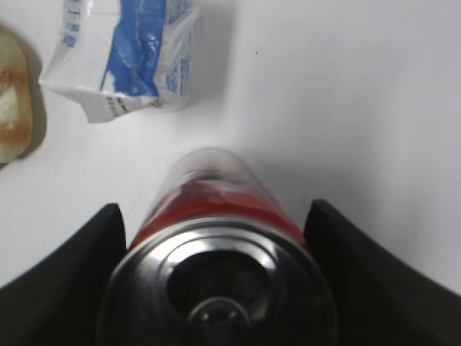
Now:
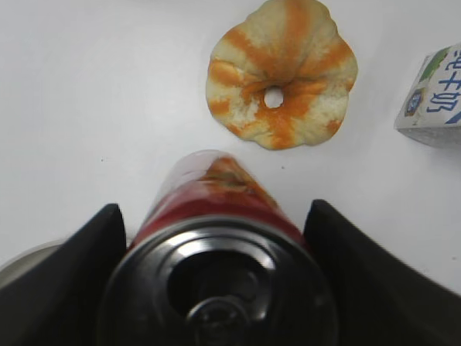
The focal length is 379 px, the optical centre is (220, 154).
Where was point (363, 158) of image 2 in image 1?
[92, 155]
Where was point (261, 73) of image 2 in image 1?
out of view
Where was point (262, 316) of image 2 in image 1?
moved
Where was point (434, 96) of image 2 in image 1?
hidden
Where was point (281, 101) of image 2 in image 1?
out of view
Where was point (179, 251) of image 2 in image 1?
moved
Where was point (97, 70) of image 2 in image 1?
out of view
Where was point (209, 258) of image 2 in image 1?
moved
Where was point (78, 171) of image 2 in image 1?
out of view
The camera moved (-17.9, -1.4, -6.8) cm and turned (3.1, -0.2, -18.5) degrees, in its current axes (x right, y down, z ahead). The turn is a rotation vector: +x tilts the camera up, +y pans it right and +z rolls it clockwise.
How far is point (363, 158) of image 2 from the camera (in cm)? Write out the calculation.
In image 1: (92, 155)
Lens distortion: small
With the camera's turn undone = (92, 155) rotated by (-3.1, 0.2, 18.5) degrees = (97, 135)
Shift in x = 97 - 363 = -266 px
Pixels from centre = 97 - 220 = -123 px
Depth = (focal length * move right - pixels from centre * move ahead) / shift = (379 * (-17.9) - (-123) * (-6.8)) / (-266) = (-6784.1 - 836.4) / (-266) = -7620.5 / (-266) = 28.6 cm
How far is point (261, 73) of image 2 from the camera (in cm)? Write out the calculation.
In image 1: out of view, so can't triangulate
Depth by eye ≈ 25.0 cm
